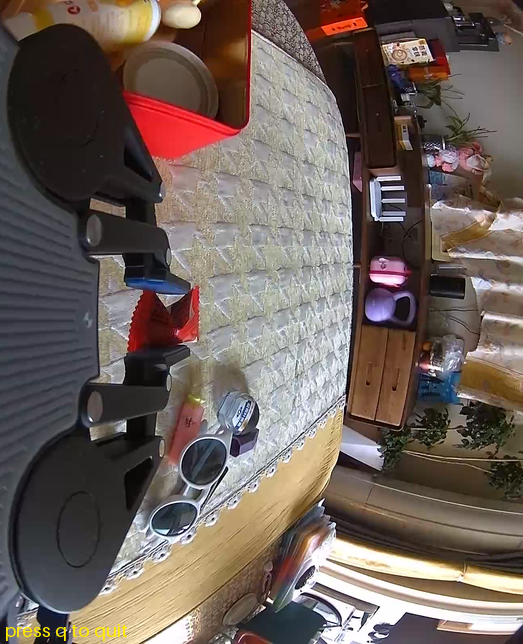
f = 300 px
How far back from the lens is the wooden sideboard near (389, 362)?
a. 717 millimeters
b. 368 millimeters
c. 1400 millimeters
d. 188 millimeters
c
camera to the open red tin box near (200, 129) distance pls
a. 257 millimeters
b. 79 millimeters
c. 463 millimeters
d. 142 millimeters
d
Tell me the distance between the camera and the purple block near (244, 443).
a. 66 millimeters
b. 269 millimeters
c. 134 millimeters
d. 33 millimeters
b
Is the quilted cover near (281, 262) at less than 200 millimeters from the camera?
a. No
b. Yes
a
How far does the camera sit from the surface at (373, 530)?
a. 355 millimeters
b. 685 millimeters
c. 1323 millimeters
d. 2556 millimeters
c
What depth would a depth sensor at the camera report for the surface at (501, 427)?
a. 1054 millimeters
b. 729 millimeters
a
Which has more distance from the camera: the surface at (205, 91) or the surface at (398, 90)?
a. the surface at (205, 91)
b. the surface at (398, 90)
b
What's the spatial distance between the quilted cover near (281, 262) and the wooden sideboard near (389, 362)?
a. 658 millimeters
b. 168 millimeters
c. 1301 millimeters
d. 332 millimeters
c
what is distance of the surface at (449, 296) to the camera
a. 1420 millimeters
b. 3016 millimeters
a
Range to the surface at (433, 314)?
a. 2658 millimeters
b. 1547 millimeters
b
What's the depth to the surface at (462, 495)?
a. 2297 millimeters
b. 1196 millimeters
b
